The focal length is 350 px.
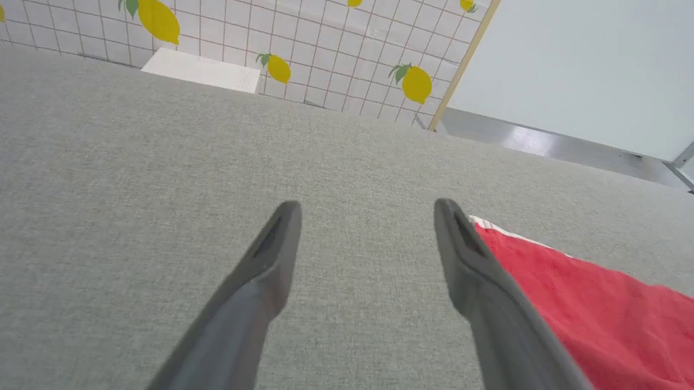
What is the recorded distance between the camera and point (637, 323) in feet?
0.749

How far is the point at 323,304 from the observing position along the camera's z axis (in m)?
0.185

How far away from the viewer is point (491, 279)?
0.077 meters

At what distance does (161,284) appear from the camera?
0.170 meters

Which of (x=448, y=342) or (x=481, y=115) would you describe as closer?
(x=448, y=342)

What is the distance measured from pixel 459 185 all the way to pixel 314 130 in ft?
0.453

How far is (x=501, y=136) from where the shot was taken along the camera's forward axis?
118.9 cm

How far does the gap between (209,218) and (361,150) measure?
0.147m

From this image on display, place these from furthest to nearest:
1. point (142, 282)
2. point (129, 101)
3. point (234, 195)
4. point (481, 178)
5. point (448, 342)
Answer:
point (481, 178), point (129, 101), point (234, 195), point (448, 342), point (142, 282)

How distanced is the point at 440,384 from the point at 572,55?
3.844 ft

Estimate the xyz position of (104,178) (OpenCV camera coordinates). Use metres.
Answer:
(-0.144, -0.010, 0.205)

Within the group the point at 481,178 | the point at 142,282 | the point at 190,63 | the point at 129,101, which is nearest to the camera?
the point at 142,282

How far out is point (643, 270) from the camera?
0.951 feet

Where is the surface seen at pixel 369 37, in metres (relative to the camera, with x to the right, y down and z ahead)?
(0.050, -0.353, 0.762)

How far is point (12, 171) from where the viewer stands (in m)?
0.192

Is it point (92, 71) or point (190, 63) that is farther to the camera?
point (190, 63)

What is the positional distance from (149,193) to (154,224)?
0.081 ft

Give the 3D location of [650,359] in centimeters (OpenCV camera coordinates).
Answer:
(19.3, 10.5, 21.0)

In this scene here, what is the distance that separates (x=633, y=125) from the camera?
121.8cm

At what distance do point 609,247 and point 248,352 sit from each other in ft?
1.129

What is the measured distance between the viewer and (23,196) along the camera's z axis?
18.4 centimetres

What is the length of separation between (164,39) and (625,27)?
1.238m

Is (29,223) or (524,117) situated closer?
(29,223)
